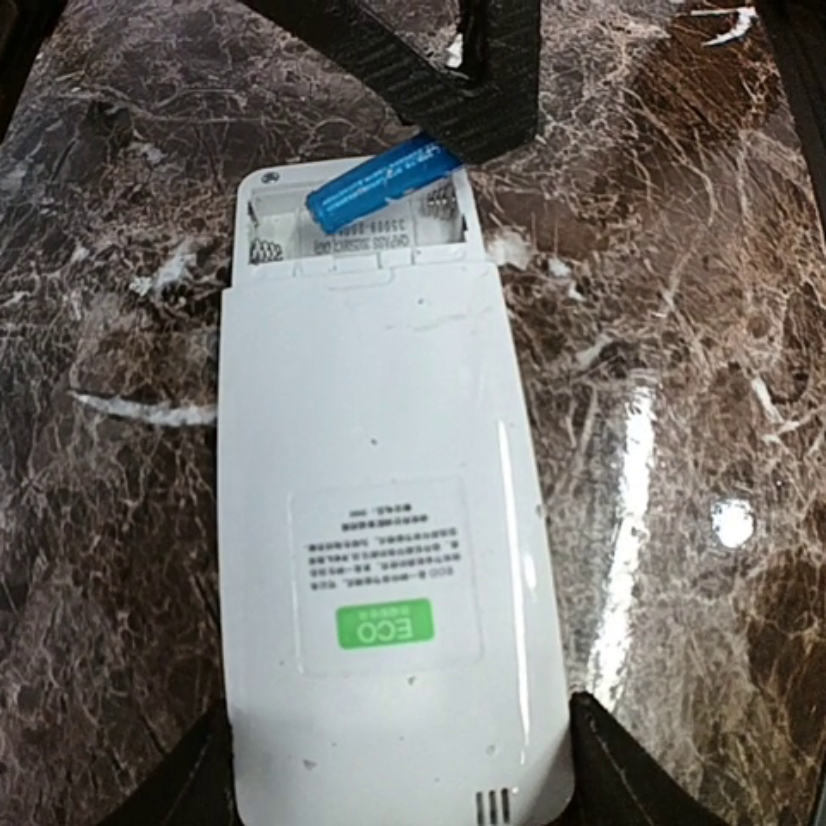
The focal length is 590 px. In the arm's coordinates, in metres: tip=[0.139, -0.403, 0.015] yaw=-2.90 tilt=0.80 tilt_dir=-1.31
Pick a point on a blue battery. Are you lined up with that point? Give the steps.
Blue battery: at (419, 162)
Where the gripper would land if lowered straight down: (406, 727)
Gap right in the image ≈ 0.004 m
Gap up in the image ≈ 0.100 m
Image right, in the arm's axes = (cos(yaw), sin(yaw)) = (cos(-2.90), sin(-2.90)) = (-0.971, -0.239)
Image up, in the arm's axes = (-sin(yaw), cos(yaw)) = (0.239, -0.971)
Move = gap right * image right + gap up * image up = 0.004 * (-0.971, -0.239) + 0.100 * (0.239, -0.971) = (0.020, -0.098) m
Goal = tip + move = (0.139, -0.403) + (0.020, -0.098) = (0.159, -0.501) m
Distance to move = sqrt(0.020^2 + (-0.098)^2) = 0.100 m
Lined up (within 0.02 m)? 0.100 >= 0.02, so no
